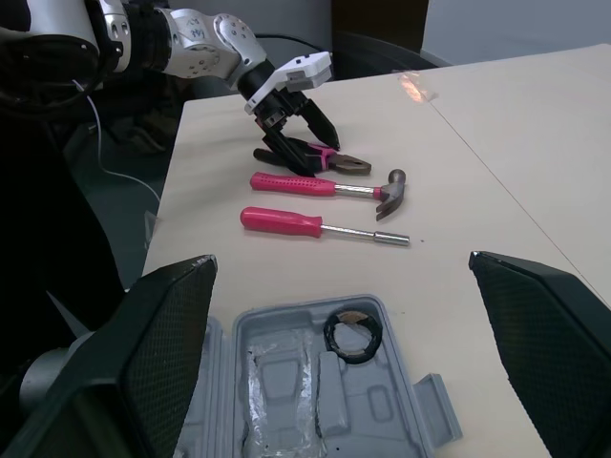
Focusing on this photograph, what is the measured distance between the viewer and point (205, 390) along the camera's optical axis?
0.270m

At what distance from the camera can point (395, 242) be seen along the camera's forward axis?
38.9cm

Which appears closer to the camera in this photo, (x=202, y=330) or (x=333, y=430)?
(x=202, y=330)

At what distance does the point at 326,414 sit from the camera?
25.5cm

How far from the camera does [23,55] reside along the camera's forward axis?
27.2 cm

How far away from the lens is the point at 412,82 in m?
0.683

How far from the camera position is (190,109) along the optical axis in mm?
671

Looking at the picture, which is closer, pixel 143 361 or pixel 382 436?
pixel 143 361

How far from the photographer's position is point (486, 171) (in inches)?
18.61

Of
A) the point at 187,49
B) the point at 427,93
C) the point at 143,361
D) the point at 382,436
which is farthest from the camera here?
the point at 427,93

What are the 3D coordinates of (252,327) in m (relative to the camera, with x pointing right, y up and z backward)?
(-0.045, -0.079, -0.307)

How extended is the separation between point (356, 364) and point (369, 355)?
0.039 ft

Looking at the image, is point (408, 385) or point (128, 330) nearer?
point (128, 330)

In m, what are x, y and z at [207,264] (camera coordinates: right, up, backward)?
(-0.026, -0.009, -0.099)

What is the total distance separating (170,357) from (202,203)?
0.410 metres

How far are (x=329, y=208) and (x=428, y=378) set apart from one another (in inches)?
9.17

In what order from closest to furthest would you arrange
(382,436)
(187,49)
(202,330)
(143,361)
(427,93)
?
(143,361) < (202,330) < (382,436) < (187,49) < (427,93)

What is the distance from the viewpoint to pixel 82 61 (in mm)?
295

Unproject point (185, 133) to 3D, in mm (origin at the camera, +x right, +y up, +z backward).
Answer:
(-195, 158, -597)

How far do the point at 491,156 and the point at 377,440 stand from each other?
399mm

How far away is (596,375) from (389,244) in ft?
1.100

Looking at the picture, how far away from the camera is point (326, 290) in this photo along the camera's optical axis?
0.354 meters

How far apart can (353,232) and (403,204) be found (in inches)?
3.10
